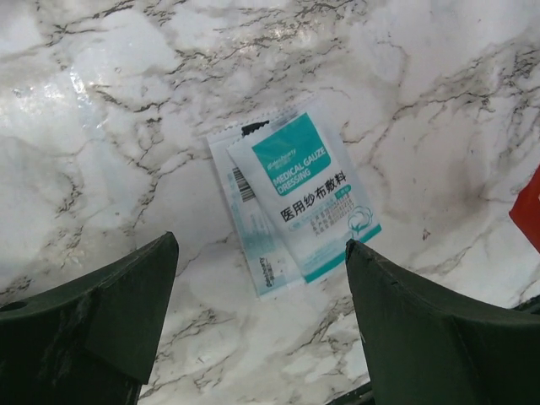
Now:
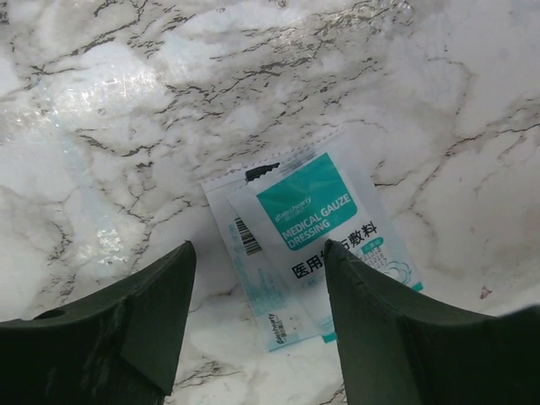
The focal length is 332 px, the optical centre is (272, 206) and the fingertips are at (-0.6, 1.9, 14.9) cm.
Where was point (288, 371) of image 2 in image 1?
[275, 315]
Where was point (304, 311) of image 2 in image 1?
[289, 254]
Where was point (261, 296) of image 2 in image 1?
[253, 241]
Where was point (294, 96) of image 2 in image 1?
[279, 65]
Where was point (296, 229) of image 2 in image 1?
[284, 177]
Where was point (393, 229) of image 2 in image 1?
[358, 179]
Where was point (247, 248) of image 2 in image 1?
[242, 195]
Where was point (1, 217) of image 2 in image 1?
[13, 169]
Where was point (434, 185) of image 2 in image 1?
[385, 143]
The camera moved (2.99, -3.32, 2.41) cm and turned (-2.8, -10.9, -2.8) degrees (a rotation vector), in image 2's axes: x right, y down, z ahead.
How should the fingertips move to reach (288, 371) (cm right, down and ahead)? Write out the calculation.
Same point in image 1: (275, 315)
Lens distortion: small
Without the rotation = (275, 315) rotated by (2.8, 10.9, 2.8) degrees = (333, 301)
Shift in y = 301 - 371 = -70 px
Pixels from centre = 301 - 206 = 95 px
Depth = (focal length * move down - pixels from centre * move ahead) / shift = (332 * (-3.32) - 95 * 2.41) / (-70) = (-1102.24 - 228.95) / (-70) = -1331.19 / (-70) = 19.0 cm
Right of the camera = (x - centre x) * depth / focal length = (288 - 272) * 19.0 / 332 = 0.9 cm
Down from the camera = (y - centre y) * depth / focal length = (371 - 206) * 19.0 / 332 = 9.4 cm
From the fingertips = (right, down, depth) - fingertips = (0.9, 9.4, 19.0) - (-0.6, 1.9, 14.9) = (1.5, 7.5, 4.1) cm
Is that point where the fingertips would close? no
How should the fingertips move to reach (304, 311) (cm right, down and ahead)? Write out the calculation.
Same point in image 1: (289, 254)
Lens distortion: small
Without the rotation = (289, 254) rotated by (2.8, 10.9, 2.8) degrees = (351, 241)
Shift in y = 241 - 311 = -70 px
Pixels from centre = 241 - 206 = 35 px
Depth = (focal length * move down - pixels from centre * move ahead) / shift = (332 * (-3.32) - 35 * 2.41) / (-70) = (-1102.24 - 84.35) / (-70) = -1186.59 / (-70) = 17.0 cm
Right of the camera = (x - centre x) * depth / focal length = (304 - 272) * 17.0 / 332 = 1.6 cm
Down from the camera = (y - centre y) * depth / focal length = (311 - 206) * 17.0 / 332 = 5.4 cm
From the fingertips = (right, down, depth) - fingertips = (1.6, 5.4, 17.0) - (-0.6, 1.9, 14.9) = (2.2, 3.5, 2.1) cm
Is that point where the fingertips would close? no
